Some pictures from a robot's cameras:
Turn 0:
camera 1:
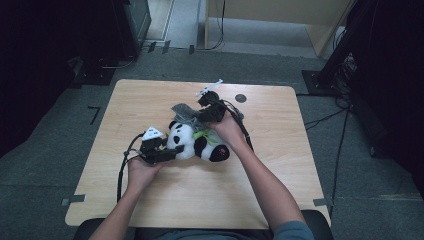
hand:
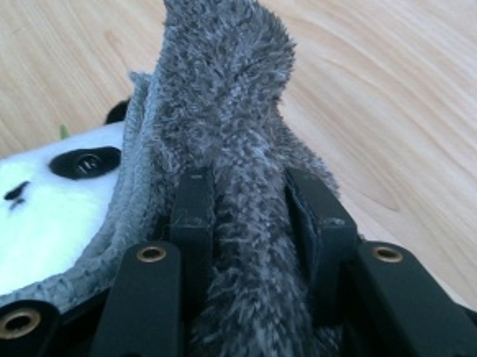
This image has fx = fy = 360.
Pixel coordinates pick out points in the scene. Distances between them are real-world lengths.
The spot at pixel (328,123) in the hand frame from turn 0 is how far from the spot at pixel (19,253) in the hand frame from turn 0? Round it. about 19 cm
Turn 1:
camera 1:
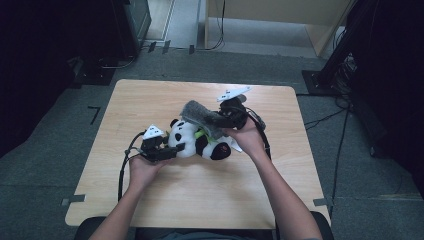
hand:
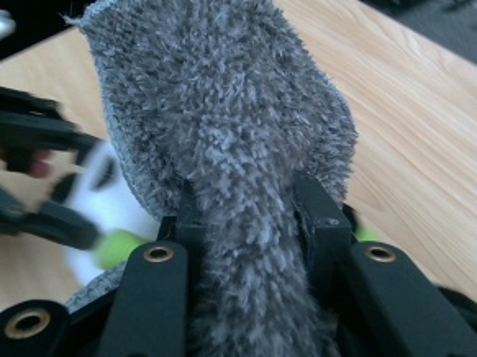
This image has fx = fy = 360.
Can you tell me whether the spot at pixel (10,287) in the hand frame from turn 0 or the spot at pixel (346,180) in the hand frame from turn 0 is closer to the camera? the spot at pixel (10,287) in the hand frame from turn 0
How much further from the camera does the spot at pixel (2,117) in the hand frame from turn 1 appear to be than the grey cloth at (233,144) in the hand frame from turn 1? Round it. about 12 cm
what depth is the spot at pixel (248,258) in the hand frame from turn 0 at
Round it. about 8 cm
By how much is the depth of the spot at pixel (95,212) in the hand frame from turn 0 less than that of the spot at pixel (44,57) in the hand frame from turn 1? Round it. 31 cm
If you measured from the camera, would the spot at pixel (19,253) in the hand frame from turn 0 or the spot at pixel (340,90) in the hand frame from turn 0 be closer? the spot at pixel (19,253) in the hand frame from turn 0
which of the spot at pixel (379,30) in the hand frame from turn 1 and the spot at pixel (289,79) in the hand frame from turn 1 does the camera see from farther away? the spot at pixel (379,30) in the hand frame from turn 1
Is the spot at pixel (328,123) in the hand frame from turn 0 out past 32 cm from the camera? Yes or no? no
